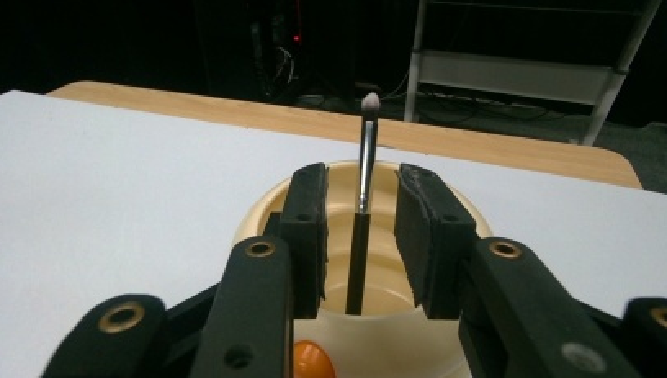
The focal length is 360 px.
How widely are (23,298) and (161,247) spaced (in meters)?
0.09

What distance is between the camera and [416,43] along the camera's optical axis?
4.757ft

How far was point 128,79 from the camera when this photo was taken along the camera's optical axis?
1.43 metres

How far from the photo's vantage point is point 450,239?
0.235 feet

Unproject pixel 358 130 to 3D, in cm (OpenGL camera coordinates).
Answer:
(3.0, 7.1, -42.7)

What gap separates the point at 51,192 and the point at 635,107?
6.663ft

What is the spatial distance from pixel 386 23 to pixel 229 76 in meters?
0.73

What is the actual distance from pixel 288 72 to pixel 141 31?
28.01 inches

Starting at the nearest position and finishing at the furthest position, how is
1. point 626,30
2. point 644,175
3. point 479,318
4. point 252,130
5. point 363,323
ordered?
1. point 479,318
2. point 363,323
3. point 252,130
4. point 626,30
5. point 644,175

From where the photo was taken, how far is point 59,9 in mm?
1171

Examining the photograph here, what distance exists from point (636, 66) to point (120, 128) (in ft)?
6.12

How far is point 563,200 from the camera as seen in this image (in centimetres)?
28.6

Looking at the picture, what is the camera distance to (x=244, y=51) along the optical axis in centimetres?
146.9

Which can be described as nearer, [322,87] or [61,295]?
[61,295]

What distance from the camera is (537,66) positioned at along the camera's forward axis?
4.483ft

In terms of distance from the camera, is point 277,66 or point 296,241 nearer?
point 296,241

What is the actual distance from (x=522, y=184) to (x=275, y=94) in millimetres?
1686

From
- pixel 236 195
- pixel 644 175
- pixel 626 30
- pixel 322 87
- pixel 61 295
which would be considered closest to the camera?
pixel 61 295

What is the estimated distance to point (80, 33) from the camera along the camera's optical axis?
4.080 ft

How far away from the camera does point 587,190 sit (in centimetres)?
29.5

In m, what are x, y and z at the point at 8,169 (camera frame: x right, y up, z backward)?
(-0.326, 0.020, -0.356)

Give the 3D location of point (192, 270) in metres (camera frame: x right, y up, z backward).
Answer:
(-0.097, -0.056, -0.245)

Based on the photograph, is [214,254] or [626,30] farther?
[626,30]
